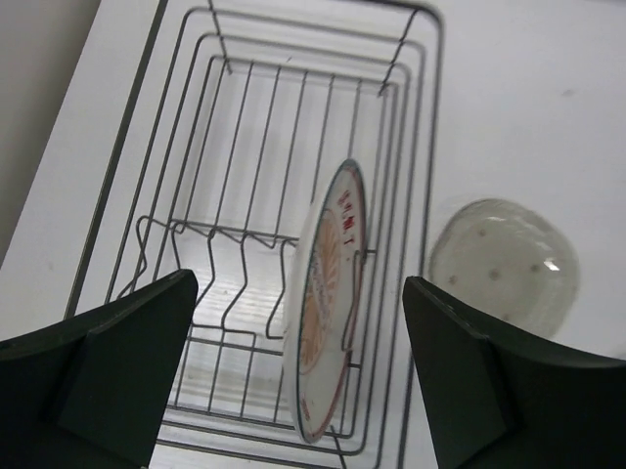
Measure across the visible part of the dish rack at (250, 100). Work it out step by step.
Real size: about 30.6 cm
Opposite edges: (96, 209), (424, 241)
Apparent size = sqrt((424 - 96)^2 + (241 - 209)^2) = 330 px
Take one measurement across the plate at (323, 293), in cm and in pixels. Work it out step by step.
Real size: about 16.8 cm
Opposite edges: (301, 435), (342, 163)
Apparent size = sqrt((342 - 301)^2 + (435 - 163)^2) = 275 px
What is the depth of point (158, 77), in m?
0.435
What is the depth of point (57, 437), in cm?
7.2
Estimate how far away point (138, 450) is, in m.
0.105
